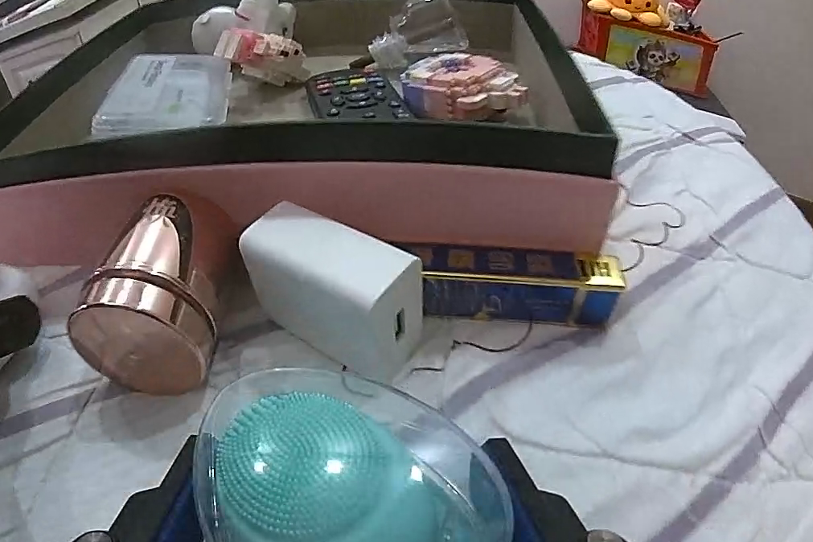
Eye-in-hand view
A robot reported the white cube charger as the more distant object compared with the black remote control. Was that report accurate? -> No
If the camera's near clipping plane were pushed steadily outward, which of the white cube charger or the black remote control would get clipped first? -> The white cube charger
